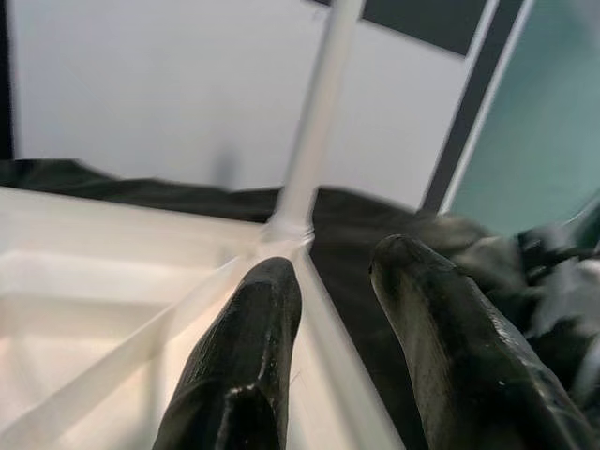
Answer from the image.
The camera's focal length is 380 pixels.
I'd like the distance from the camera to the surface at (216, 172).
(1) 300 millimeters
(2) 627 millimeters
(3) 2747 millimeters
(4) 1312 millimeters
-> (2) 627 millimeters
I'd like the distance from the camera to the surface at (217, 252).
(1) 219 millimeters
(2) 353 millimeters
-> (2) 353 millimeters
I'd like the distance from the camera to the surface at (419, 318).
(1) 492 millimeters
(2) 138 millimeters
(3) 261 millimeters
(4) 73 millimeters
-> (4) 73 millimeters
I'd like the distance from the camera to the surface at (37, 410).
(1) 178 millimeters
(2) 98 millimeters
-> (1) 178 millimeters
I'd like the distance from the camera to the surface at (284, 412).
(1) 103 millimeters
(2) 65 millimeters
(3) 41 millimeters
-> (2) 65 millimeters
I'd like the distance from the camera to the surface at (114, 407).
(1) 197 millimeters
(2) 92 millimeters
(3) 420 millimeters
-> (1) 197 millimeters
